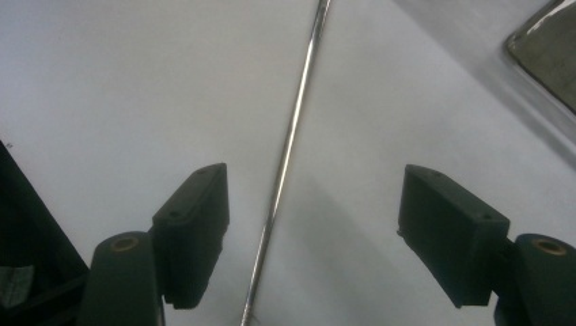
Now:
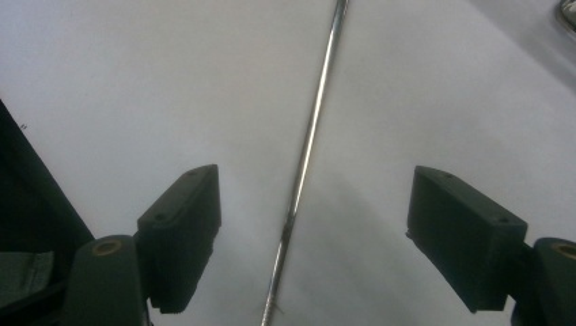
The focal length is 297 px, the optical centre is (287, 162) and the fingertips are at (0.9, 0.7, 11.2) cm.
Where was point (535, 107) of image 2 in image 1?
[487, 131]
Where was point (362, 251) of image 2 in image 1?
[335, 257]
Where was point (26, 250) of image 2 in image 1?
[4, 264]
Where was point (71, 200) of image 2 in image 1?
[55, 216]
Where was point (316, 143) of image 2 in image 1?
[296, 146]
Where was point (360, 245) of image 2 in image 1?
[334, 250]
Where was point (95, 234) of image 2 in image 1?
[78, 247]
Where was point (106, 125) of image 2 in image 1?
[92, 144]
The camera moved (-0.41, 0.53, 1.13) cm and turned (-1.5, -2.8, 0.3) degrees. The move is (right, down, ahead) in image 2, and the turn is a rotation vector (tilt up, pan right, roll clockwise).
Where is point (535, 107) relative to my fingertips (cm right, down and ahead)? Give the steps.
Same point in image 1: (487, 131)
Lens distortion: small
Without the rotation = (487, 131) rotated by (1.5, 2.8, -0.3) degrees = (509, 121)
Shift in x = 509 − 535 = -26 px
Pixels from centre = 509 − 287 = 222 px
Depth = (focal length × move right − pixels from centre × move ahead) ÷ shift = (297 × (-0.41) − 222 × 1.13) ÷ (-26) = (-121.77 − 250.86) ÷ (-26) = -372.63 ÷ (-26) = 14.3 cm
Right of the camera ≈ 12.1 cm
Down from the camera ≈ -2.7 cm
From the fingertips = (right, down, depth) − fingertips = (12.1, -2.7, 14.3) − (0.9, 0.7, 11.2) = (11.2, -3.4, 3.1) cm
Between the fingers? no
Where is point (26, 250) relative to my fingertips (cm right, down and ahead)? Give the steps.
Same point in image 1: (4, 264)
Lens distortion: small
Without the rotation = (4, 264) rotated by (1.5, 2.8, -0.3) degrees = (33, 253)
Shift in x = 33 − 26 = 7 px, too small to triangulate
Estimated depth ≈ 18.7 cm
Right of the camera ≈ -16.6 cm
Down from the camera ≈ 5.6 cm
From the fingertips = (right, down, depth) − fingertips = (-16.6, 5.6, 18.7) − (0.9, 0.7, 11.2) = (-17.5, 4.9, 7.5) cm
Between the fingers? no
